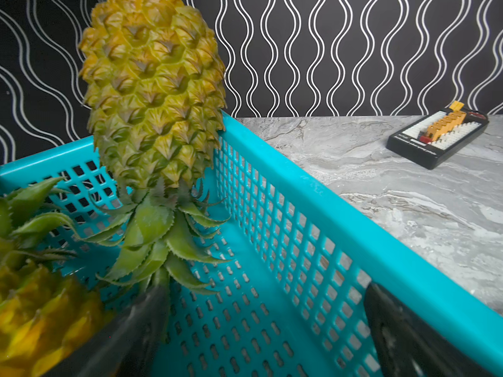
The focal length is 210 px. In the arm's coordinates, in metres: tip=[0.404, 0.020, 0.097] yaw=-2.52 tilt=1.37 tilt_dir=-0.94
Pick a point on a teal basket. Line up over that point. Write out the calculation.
Teal basket: at (283, 322)
Going straight down, the gripper lands at: (275, 356)
Gap right in the image ≈ 0.007 m
Gap up in the image ≈ 0.020 m
Image right, in the arm's axes = (cos(yaw), sin(yaw)) = (cos(-2.52), sin(-2.52)) = (-0.813, -0.582)
Image up, in the arm's axes = (-sin(yaw), cos(yaw)) = (0.582, -0.813)
Move = gap right * image right + gap up * image up = 0.007 * (-0.813, -0.582) + 0.020 * (0.582, -0.813) = (0.006, -0.020) m
Target = tip + move = (0.404, 0.020) + (0.006, -0.020) = (0.410, 0.000) m
Distance to move = sqrt(0.006^2 + (-0.020)^2) = 0.021 m
Lined up before moving (within 0.02 m)? 0.021 >= 0.02, so no
